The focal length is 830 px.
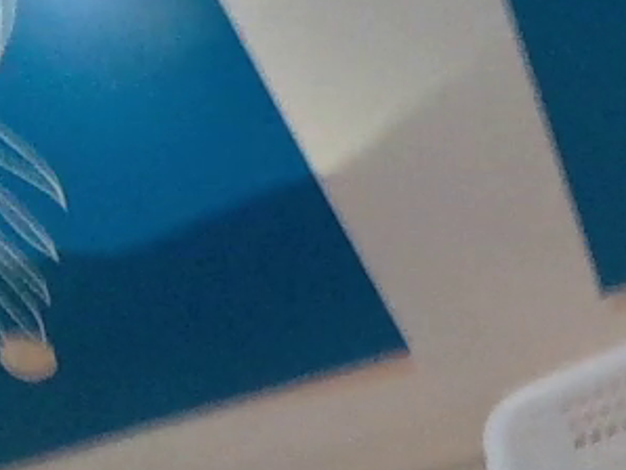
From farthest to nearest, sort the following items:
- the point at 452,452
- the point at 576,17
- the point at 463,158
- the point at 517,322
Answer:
the point at 452,452
the point at 517,322
the point at 463,158
the point at 576,17

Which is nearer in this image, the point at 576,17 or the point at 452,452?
the point at 576,17

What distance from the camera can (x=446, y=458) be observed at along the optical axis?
57.5cm

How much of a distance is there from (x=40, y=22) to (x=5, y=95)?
0.046m

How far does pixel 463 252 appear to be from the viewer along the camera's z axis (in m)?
0.470

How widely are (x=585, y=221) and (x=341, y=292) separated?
14.9 centimetres

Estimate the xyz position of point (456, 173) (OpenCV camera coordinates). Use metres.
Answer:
(0.078, -0.033, 0.441)

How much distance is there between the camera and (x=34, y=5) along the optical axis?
1.341 ft

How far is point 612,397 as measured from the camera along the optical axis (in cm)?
47.3

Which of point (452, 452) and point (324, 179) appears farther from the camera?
point (452, 452)

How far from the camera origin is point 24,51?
423 millimetres

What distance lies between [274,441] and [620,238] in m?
0.275

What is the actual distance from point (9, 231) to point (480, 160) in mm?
264

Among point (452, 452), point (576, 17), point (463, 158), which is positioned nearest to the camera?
point (576, 17)

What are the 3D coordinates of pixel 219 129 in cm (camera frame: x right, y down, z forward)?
(-4.6, -5.4, 43.8)

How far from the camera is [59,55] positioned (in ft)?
1.386

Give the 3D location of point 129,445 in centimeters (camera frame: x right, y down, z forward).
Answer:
(-12.5, 14.7, 58.9)

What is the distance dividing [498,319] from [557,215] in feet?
0.271

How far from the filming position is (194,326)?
520 mm

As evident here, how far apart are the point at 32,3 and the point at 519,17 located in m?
0.227

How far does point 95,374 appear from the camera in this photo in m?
0.551

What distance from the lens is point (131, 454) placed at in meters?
0.594

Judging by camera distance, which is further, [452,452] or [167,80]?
[452,452]
